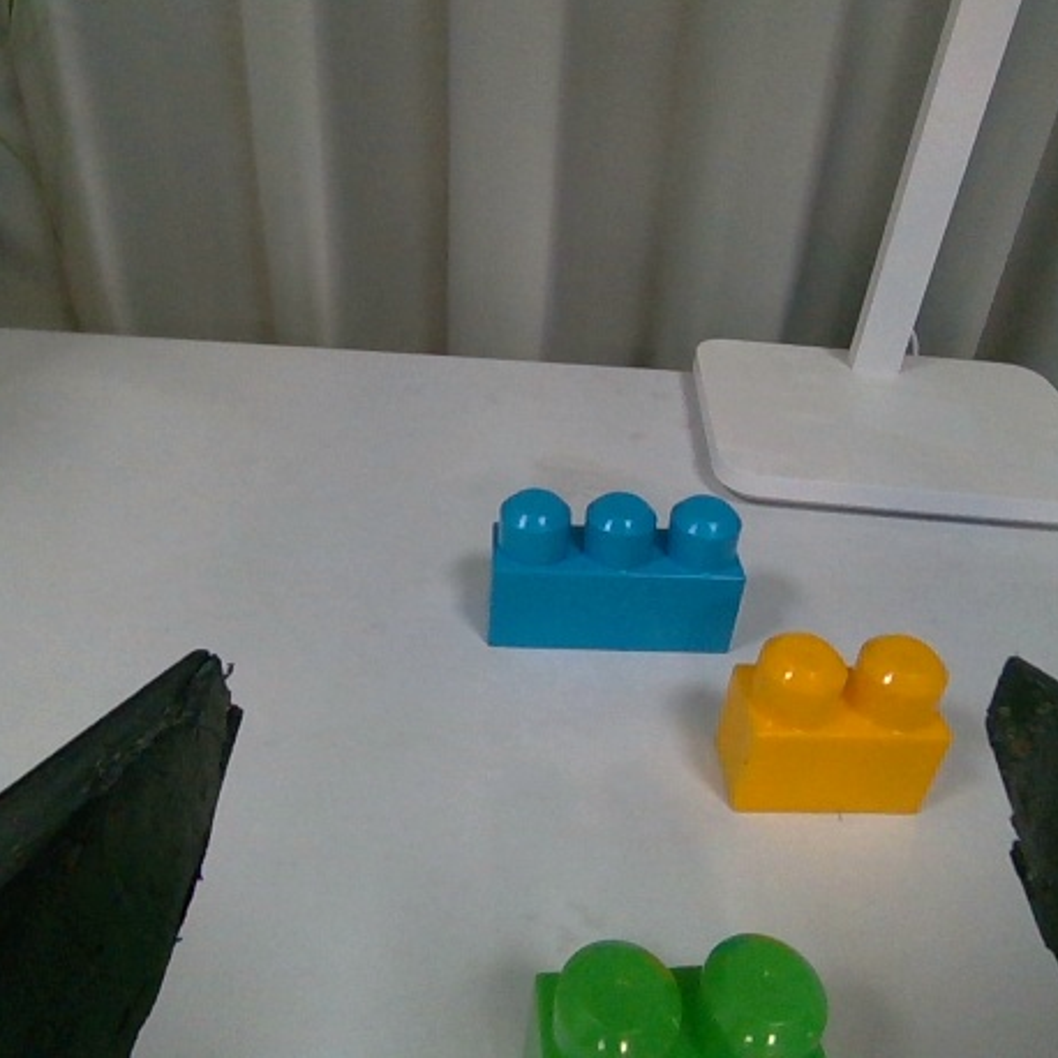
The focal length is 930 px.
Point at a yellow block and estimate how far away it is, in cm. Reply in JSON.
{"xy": [821, 735], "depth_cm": 28.3}
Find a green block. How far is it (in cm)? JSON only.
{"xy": [754, 1001], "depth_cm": 19.6}
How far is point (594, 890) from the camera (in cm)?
27.7
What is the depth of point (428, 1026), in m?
0.240
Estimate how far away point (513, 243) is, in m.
0.600
